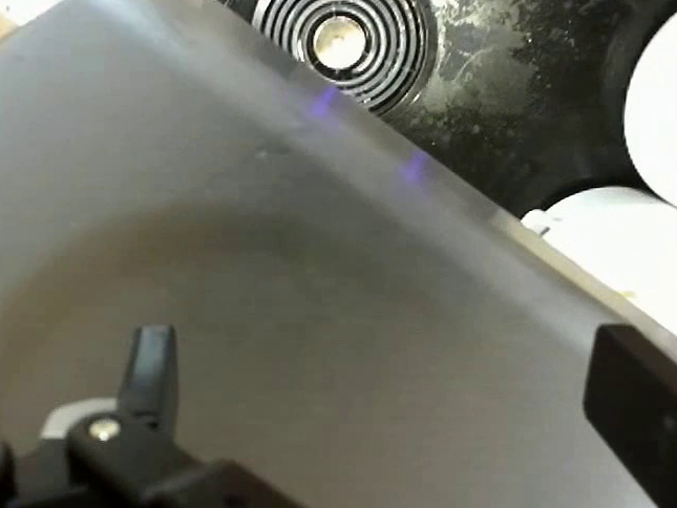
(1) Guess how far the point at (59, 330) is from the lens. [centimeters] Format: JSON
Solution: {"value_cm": 21.8}
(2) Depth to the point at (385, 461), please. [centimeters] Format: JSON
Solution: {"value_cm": 23.8}
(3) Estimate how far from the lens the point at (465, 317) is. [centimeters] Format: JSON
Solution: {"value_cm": 23.4}
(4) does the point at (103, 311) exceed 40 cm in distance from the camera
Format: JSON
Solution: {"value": false}
